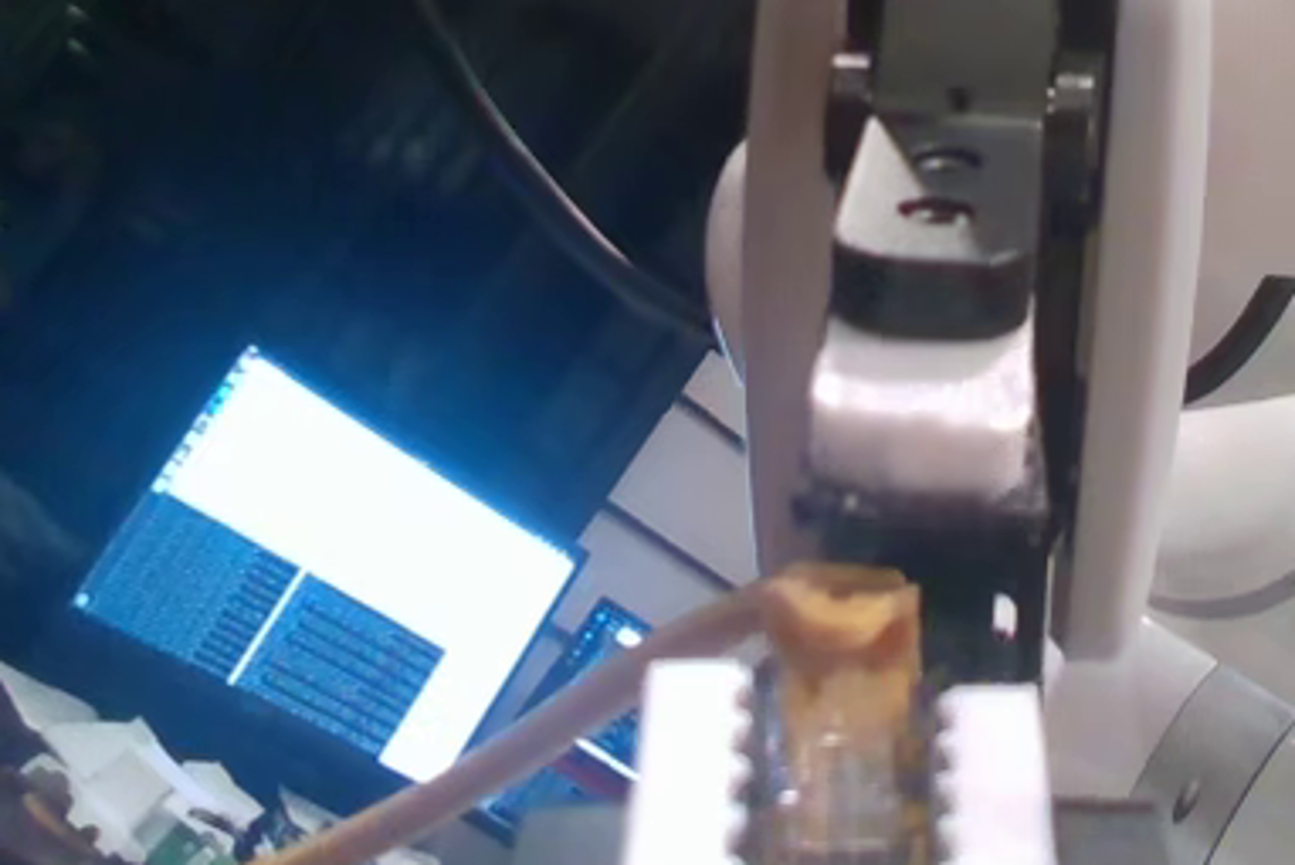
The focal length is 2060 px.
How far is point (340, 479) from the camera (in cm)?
217.8
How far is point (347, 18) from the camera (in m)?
2.458
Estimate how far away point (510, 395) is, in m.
2.483
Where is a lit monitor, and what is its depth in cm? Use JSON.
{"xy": [306, 608], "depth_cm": 217.0}
